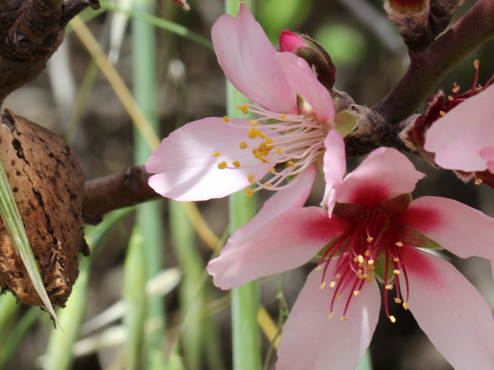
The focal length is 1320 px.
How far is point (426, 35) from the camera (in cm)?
19.8
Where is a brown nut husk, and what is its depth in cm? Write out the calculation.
Pixel: (36, 207)
Edge pixels: (12, 111), (41, 302)
Apparent size = √((41 − 12)² + (302 − 111)²) = 193 px
Real size ≈ 2.9 cm
Depth = focal length × real size / apparent size = 1320 × 2.9 / 193 = 19.8 cm
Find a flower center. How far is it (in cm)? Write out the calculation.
Pixel: (365, 258)
Edge pixels: (345, 320), (377, 207)
Apparent size = √((377 − 345)² + (320 − 207)²) = 117 px
Real size ≈ 1.8 cm
Depth = focal length × real size / apparent size = 1320 × 1.8 / 117 = 20.3 cm
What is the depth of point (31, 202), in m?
0.193
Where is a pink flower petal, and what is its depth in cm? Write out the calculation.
Pixel: (273, 246)
Edge pixels: (211, 274), (341, 218)
Apparent size = √((341 − 211)² + (274 − 218)²) = 142 px
Real size ≈ 2.0 cm
Depth = focal length × real size / apparent size = 1320 × 2.0 / 142 = 18.6 cm
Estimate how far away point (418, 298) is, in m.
0.206
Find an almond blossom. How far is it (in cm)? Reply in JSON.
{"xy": [374, 274], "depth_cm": 20.5}
